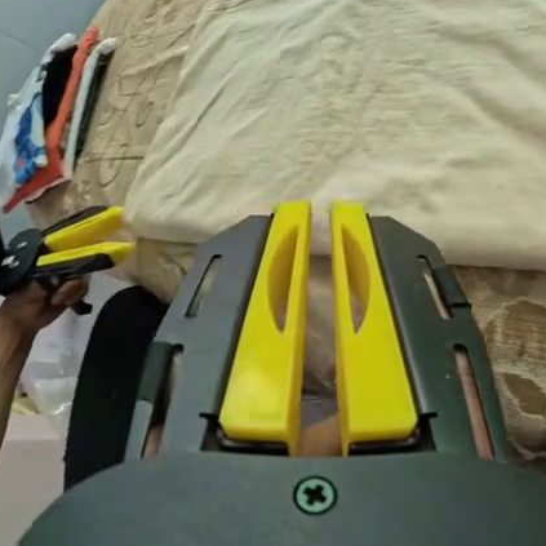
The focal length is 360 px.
How far apart, point to point, are the spot at x=204, y=195 and the spot at x=520, y=9, in m? A rough figure will do. Format: JSON -> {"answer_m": 0.40}
Report the depth value at the spot at x=204, y=195. Use m. A rough figure will do. Format: JSON -> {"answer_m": 0.42}
Which of these is closer to the viewer: the spot at x=289, y=57 or the spot at x=327, y=192? Format: JSON -> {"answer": "spot at x=327, y=192"}
What is the Euclidean distance between the spot at x=500, y=189 and the spot at x=129, y=13, in m? A rough figure will do. Format: JSON -> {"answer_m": 1.10}
What's the depth of the spot at x=520, y=9 in this frame, in m? A rough figure will do. Format: JSON -> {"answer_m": 0.22}
